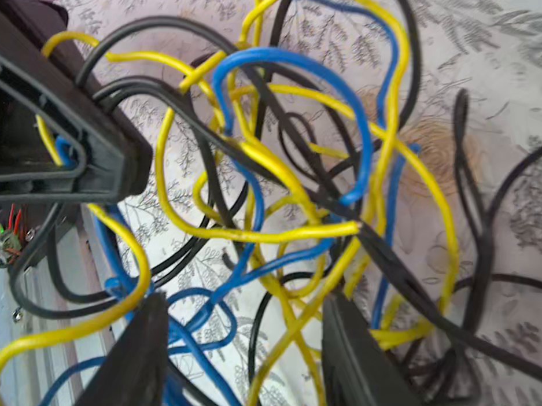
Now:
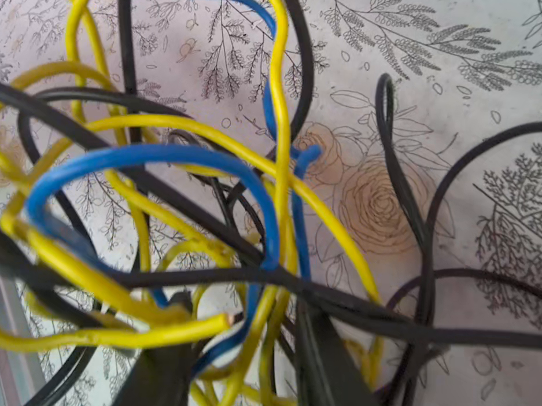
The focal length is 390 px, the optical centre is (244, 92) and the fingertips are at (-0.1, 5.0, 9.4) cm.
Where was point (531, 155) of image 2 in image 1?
out of view
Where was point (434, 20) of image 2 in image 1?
[498, 4]
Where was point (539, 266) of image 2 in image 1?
out of view
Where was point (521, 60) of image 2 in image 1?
out of view
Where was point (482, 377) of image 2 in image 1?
[505, 299]
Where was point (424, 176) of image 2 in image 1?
[473, 136]
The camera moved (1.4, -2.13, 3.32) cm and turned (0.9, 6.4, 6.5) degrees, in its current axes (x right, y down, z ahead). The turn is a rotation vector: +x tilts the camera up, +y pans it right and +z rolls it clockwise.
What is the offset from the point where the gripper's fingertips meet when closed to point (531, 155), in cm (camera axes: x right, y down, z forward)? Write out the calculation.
Same point in image 1: out of view, so can't triangulate
Estimated depth ≈ 14.6 cm
Right of the camera ≈ 10.8 cm
Down from the camera ≈ 2.2 cm
From the fingertips = (right, down, depth) − fingertips = (10.8, 2.2, 14.6) − (-0.1, 5.0, 9.4) = (10.9, -2.8, 5.2) cm
If I closed now, would that point be between the fingertips? no
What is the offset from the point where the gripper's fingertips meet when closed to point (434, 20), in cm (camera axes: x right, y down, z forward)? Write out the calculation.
Same point in image 1: (498, 4)
Lens distortion: small
Corrected for the turn = (498, 4) rotated by (-0.9, -6.4, -6.5) degrees = (429, -8)
Parallax in y = -8 − 20 = -28 px
Pixels from centre = -8 − 92 = -100 px
Depth = (focal length × move down − pixels from centre × move ahead) / parallax = (390 × (-2.13) − (-100) × 3.32) / (-28) = (-830.7 − (-332)) / (-28) = -498.7 / (-28) = 17.8 cm
Right of the camera ≈ 8.7 cm
Down from the camera ≈ -3.1 cm
From the fingertips = (right, down, depth) − fingertips = (8.7, -3.1, 17.8) − (-0.1, 5.0, 9.4) = (8.8, -8.1, 8.4) cm
If I closed now, would that point be between the fingertips? no
